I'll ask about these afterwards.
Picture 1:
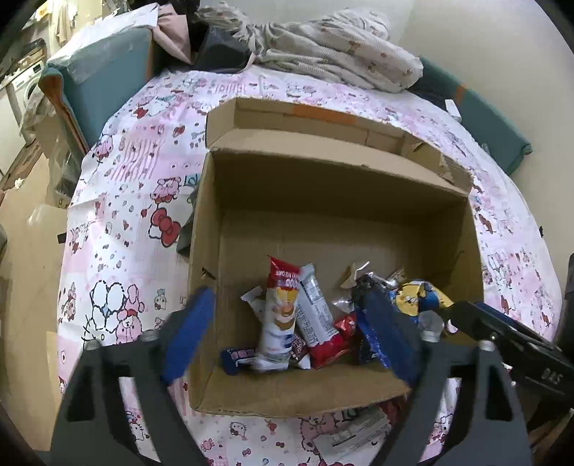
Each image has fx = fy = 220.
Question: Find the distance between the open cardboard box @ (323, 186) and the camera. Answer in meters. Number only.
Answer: 0.200

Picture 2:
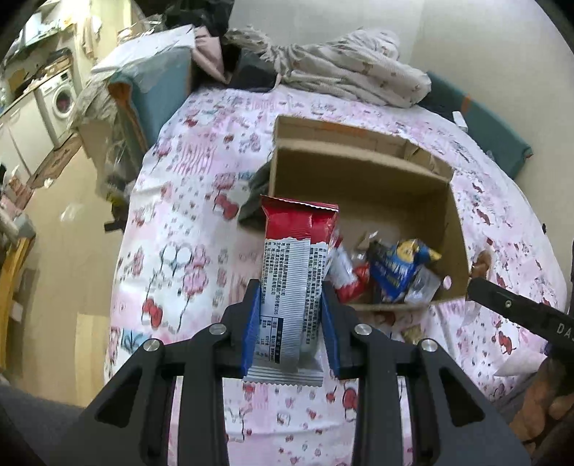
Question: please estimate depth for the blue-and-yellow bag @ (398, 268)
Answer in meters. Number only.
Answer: 0.265

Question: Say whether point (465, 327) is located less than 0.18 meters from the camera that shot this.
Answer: Nope.

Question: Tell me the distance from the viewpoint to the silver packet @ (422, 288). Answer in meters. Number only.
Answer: 0.294

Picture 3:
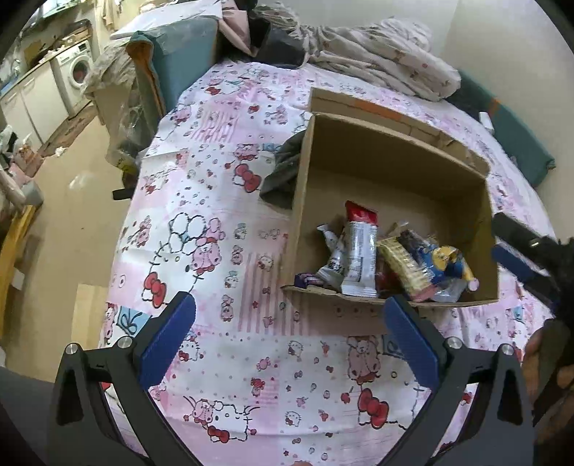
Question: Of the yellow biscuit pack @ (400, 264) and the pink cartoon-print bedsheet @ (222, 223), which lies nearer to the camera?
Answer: yellow biscuit pack

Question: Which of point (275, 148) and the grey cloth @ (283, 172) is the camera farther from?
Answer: point (275, 148)

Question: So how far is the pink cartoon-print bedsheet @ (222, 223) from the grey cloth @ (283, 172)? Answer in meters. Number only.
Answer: 0.111

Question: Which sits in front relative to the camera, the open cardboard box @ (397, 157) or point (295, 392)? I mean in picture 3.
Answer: point (295, 392)

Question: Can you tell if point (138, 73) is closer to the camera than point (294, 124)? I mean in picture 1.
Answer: Nope.

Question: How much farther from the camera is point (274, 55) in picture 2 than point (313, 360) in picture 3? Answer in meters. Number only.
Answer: 0.690

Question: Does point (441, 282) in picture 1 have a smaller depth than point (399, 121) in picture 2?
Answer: Yep.

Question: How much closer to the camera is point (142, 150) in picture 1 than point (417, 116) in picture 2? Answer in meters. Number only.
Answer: 0.526

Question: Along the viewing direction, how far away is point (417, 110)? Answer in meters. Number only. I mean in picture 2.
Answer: 0.907

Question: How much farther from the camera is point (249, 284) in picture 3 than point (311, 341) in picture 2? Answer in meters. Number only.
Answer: 0.149

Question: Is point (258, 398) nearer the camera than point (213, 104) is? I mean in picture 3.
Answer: Yep.

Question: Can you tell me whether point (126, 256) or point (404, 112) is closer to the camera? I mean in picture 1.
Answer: point (126, 256)

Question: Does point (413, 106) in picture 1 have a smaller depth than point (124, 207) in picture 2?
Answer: Nope.

